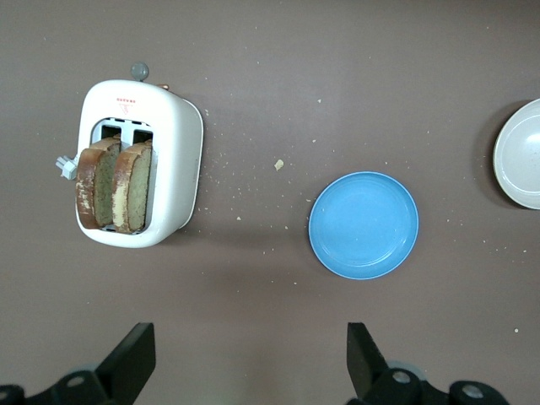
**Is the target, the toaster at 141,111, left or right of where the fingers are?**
left

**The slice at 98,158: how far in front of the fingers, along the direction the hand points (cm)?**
21.1

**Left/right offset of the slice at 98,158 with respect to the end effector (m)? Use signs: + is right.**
-0.187

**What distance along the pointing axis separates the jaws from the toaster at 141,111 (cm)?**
26.4

